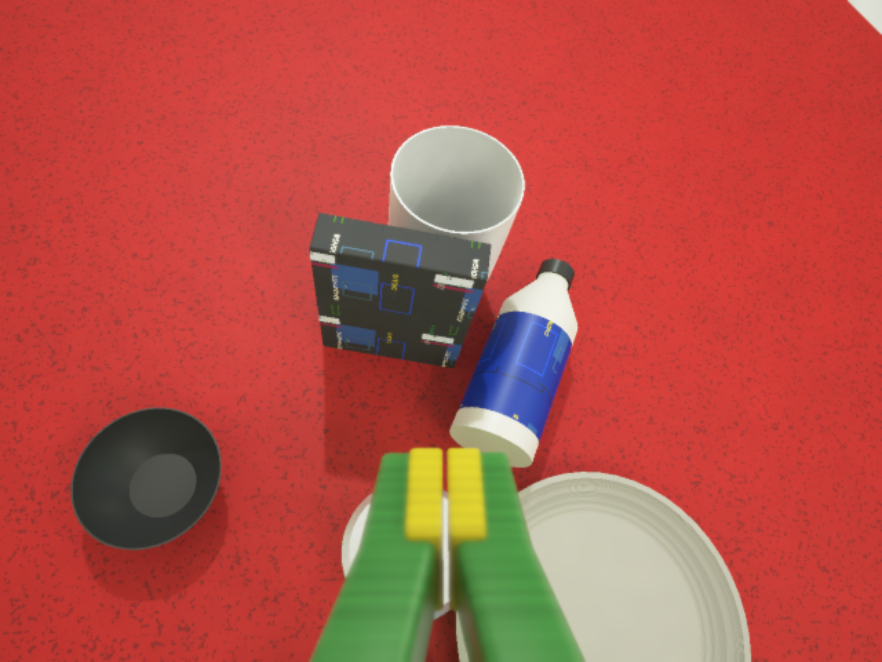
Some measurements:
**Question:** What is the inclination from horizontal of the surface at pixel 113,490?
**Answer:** Approx. 47°.

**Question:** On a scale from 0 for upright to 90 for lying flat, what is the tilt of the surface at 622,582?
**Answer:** Approx. 90°.

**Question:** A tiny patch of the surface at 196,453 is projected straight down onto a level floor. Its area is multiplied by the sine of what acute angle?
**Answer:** Approx. 42°.

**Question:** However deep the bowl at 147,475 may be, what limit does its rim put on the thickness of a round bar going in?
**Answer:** Approx. 90 millimeters.

